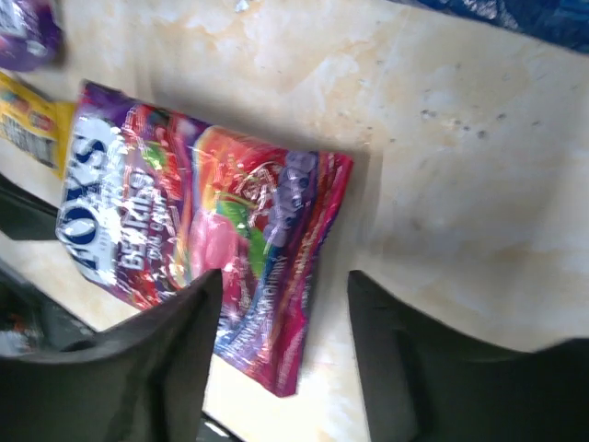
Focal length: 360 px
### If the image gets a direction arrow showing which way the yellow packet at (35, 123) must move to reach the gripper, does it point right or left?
right

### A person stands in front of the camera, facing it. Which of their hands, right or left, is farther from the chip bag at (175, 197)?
left

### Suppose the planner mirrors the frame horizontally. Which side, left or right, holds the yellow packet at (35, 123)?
right

